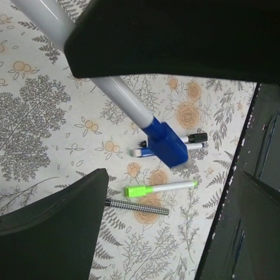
Q1. Compared with the jaws, is the green pen at (160, 189) on the left or the right?
a) left
b) right
A1. a

Q2. The checkered black pen at (137, 206) sideways from the fingers: how far?
a) right: 47 millimetres
b) left: 47 millimetres
A2. b

Q3. How far in the gripper's pointing direction does the green pen at (160, 189) lie beyond the fingertips?
a) 139 millimetres
b) 89 millimetres
A3. b

